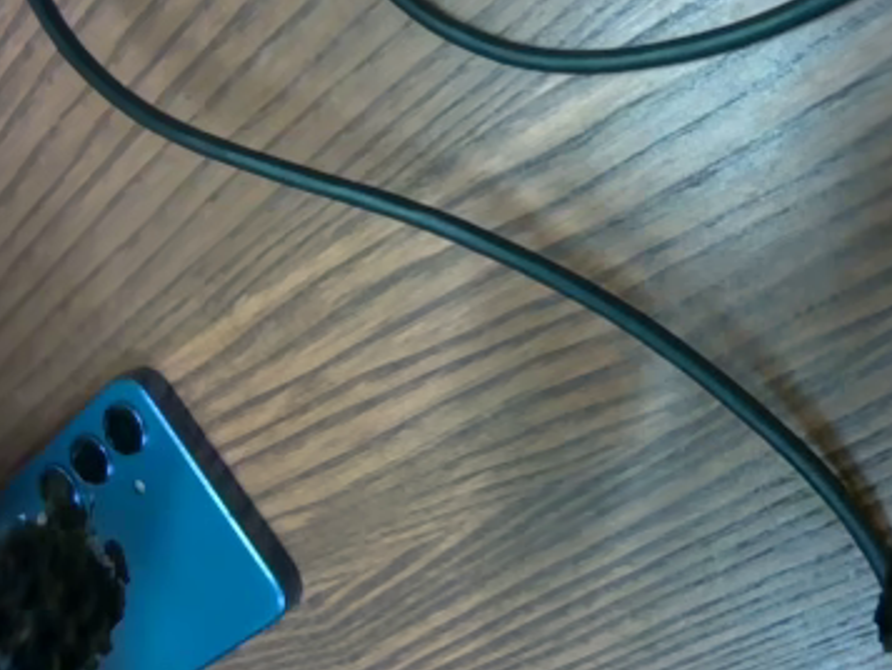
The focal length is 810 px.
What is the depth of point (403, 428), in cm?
18.9
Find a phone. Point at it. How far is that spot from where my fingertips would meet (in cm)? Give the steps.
Where the fingertips would meet: at (516, 554), depth ≈ 9.5 cm
Phone: at (133, 471), depth ≈ 21.3 cm
Forward = object depth - fingertip depth = 21.3 - 9.5 = 11.8 cm
Right of the fingertips ≈ -10.1 cm
Down from the fingertips ≈ 2.2 cm
Total distance = √(forward² + right² + down²) = √(11.8² + (-10.1)² + 2.2²) = 15.7 cm
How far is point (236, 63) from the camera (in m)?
0.187
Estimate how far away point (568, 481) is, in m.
0.176
